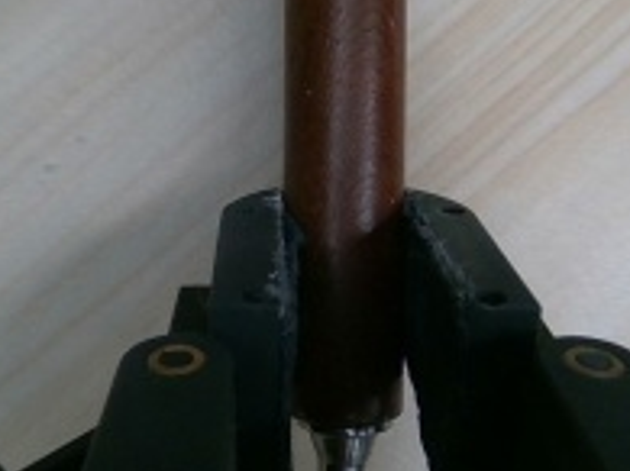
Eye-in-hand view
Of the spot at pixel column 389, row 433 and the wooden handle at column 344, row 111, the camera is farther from the spot at pixel column 389, row 433.
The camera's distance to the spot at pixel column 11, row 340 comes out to twelve centimetres.
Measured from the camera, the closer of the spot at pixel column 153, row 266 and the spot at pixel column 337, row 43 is the spot at pixel column 337, row 43.
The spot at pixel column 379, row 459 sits twelve centimetres from the camera.
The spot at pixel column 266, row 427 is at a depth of eight centimetres.
